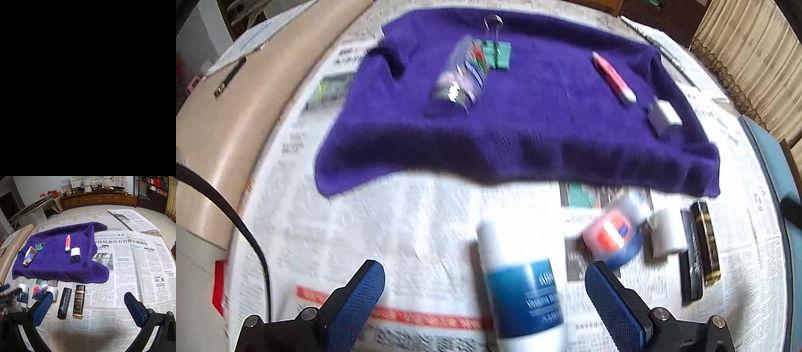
[request] Compute the depth of the spot at pixel (x=130, y=231) in camera coordinates. I need it in centimetres. No need to be exact. Number only.
[reply] 28
[request] Compute the depth of the folded newspaper @ (x=133, y=220) in camera coordinates. I need it in centimetres. No need to be exact. Number only.
[reply] 33
[request] Compute the depth of the brown Grand Reserve bottle @ (x=79, y=301) in camera coordinates. I need it in centimetres. No need to be exact. Number only.
[reply] 17
[request] Compute the depth of the white charger @ (x=75, y=254) in camera coordinates. I need it in centimetres. No need to be exact. Number only.
[reply] 22
[request] Compute the depth of the purple towel @ (x=60, y=260) in camera coordinates. I need it in centimetres. No need to be exact. Number only.
[reply] 25
[request] Compute the depth of the spot at pixel (x=111, y=290) in camera coordinates. I need it in centimetres. No need to be exact. Number only.
[reply] 18
